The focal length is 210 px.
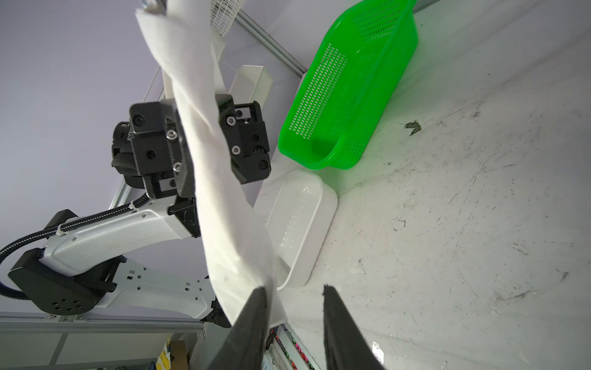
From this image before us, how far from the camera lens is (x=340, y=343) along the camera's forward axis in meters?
0.063

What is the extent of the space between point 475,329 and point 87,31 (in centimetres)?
96.1

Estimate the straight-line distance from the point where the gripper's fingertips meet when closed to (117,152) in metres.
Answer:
0.228

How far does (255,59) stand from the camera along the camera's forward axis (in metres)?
0.792

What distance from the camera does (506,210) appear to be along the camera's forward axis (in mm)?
244

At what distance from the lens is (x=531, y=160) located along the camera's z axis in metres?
0.242

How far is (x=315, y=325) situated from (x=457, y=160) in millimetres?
359

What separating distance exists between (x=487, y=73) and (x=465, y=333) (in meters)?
0.335

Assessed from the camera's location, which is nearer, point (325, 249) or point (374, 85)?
point (374, 85)

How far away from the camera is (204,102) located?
0.268ft

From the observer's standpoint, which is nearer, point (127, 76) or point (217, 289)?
point (217, 289)

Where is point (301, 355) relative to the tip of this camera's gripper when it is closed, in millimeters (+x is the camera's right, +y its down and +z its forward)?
(19, 265, 302)

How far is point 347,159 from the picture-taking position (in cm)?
42.3

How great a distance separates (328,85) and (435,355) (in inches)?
22.33

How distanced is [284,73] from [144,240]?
2.499ft

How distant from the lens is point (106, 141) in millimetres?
586

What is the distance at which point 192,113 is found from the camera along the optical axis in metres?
0.081

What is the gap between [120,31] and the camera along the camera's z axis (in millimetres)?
576

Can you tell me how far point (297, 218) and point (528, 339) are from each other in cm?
40.6

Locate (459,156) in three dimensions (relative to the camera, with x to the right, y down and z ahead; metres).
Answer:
(0.244, -0.031, 0.303)

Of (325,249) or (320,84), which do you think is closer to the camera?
(325,249)

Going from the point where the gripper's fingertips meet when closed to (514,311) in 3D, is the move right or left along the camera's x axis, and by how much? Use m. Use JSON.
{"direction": "right", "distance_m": 0.231}

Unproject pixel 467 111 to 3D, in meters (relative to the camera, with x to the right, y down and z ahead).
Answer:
(0.266, -0.096, 0.314)

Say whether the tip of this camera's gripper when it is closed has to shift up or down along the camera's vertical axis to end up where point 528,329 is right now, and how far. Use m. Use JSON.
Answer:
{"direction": "down", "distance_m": 0.088}

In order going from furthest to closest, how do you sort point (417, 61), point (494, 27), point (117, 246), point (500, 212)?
point (417, 61), point (494, 27), point (117, 246), point (500, 212)

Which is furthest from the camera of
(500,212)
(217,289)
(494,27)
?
(494,27)

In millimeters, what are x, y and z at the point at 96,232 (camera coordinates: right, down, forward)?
(-264, 68, 279)
